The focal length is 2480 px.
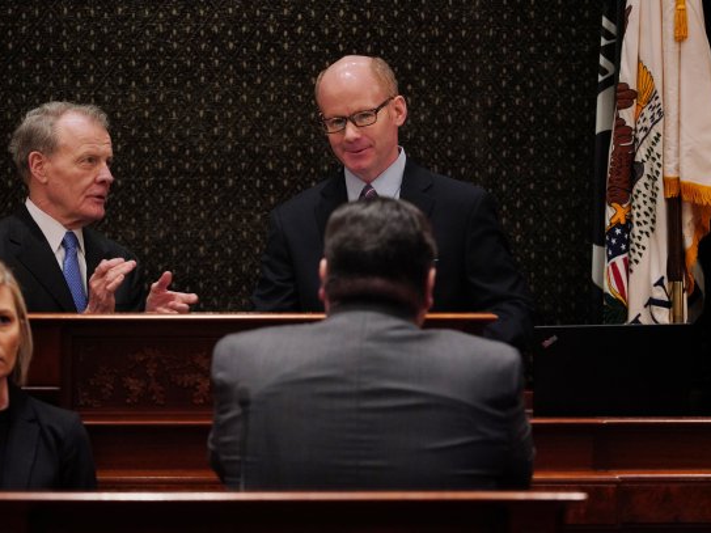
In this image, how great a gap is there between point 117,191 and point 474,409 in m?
7.51

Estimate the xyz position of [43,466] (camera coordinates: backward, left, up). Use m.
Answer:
(-5.76, 0.72, -0.47)

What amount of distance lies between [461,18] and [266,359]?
7.41 metres

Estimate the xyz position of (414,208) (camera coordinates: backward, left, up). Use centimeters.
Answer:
(-478, -11, 11)

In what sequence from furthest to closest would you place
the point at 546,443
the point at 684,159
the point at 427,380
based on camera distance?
the point at 684,159 → the point at 546,443 → the point at 427,380

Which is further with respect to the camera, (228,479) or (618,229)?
(618,229)

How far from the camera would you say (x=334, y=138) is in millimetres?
8103

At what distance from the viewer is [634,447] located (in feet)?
25.6

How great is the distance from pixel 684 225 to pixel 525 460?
19.3 ft

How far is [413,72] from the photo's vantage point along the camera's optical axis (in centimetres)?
1169

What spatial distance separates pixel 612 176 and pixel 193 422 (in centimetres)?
422

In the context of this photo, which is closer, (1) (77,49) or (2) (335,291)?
(2) (335,291)

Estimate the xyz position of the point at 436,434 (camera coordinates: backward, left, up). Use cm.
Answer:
(-442, -14, -30)

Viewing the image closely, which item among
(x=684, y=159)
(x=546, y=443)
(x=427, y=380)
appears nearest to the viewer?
(x=427, y=380)

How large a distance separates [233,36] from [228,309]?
4.31ft

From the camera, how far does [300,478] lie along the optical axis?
4431mm

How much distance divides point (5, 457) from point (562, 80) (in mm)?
6320

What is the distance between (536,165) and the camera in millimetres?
11716

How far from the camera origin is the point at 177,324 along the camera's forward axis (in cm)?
674

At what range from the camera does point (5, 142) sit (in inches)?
470

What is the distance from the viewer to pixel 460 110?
462 inches

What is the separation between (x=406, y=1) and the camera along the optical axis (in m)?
11.8

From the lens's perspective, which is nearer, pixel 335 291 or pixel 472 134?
pixel 335 291
